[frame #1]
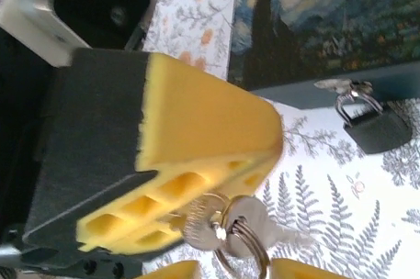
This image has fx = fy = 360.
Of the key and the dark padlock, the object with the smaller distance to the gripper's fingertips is the key.
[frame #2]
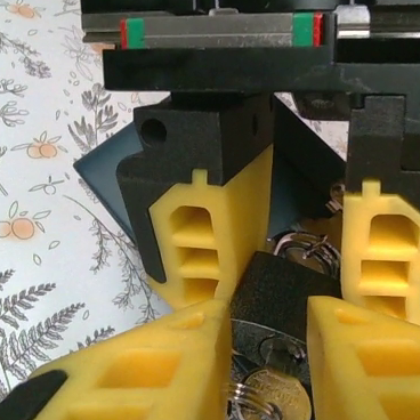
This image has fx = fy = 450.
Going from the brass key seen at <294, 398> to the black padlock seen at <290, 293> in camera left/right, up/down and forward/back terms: 0 centimeters left, 2 centimeters up and 1 centimeter forward.
